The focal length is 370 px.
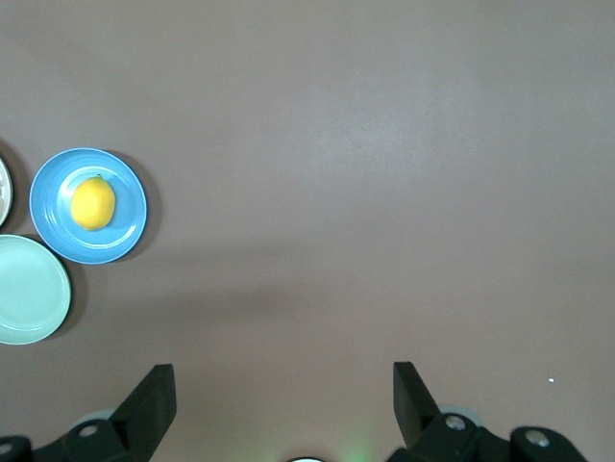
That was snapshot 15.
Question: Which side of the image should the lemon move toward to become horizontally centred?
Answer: Right.

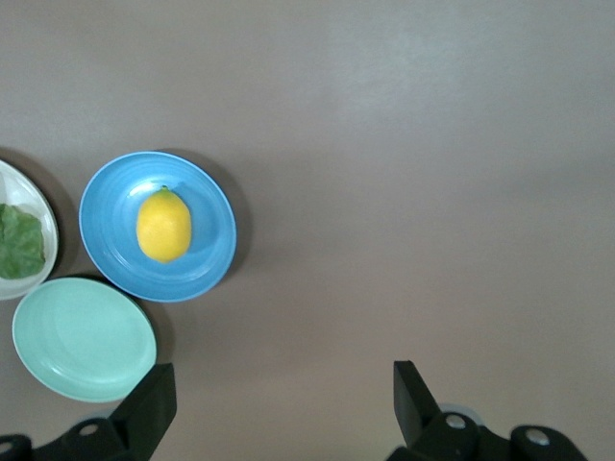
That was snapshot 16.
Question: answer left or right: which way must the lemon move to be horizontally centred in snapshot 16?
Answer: Right.

